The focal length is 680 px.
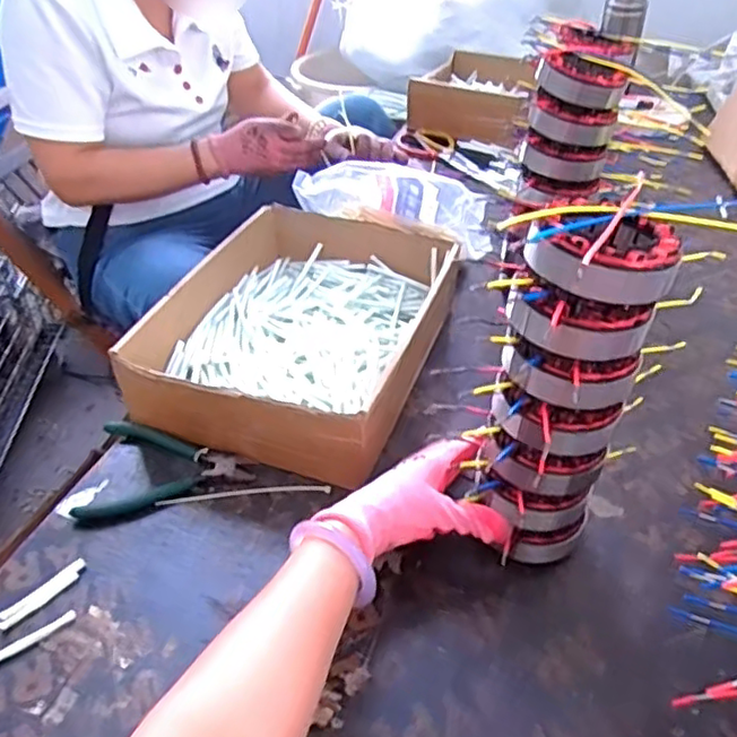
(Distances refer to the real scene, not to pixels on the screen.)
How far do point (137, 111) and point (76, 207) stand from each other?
7.04 inches

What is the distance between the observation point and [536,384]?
445mm

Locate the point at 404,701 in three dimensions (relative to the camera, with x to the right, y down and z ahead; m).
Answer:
(0.024, 0.222, 0.456)

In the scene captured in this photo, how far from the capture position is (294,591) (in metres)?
0.407

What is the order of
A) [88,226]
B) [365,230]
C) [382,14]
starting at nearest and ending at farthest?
1. [365,230]
2. [88,226]
3. [382,14]

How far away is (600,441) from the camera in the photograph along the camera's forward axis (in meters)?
0.466

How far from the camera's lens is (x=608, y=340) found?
414mm

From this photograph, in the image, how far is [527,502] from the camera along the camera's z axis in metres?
0.495

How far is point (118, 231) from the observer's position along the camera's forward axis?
1.030 metres

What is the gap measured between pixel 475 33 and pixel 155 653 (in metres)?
1.312

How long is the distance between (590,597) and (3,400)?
1.132m

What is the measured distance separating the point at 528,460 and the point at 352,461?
15.5cm

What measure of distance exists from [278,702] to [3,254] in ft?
3.654

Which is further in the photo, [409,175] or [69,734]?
[409,175]

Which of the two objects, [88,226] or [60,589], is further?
[88,226]

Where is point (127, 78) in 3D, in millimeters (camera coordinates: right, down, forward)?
(-325, -390, 921)

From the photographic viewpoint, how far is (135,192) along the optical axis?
3.325ft

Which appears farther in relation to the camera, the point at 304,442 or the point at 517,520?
the point at 304,442

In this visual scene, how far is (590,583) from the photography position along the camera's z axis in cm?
52.9

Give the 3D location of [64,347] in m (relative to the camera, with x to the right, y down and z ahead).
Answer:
(-0.685, -0.047, 1.543)

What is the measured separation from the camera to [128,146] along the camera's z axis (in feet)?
3.180

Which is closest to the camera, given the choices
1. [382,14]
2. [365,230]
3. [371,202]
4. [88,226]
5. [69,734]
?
[69,734]

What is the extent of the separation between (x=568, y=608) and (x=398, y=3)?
51.94 inches
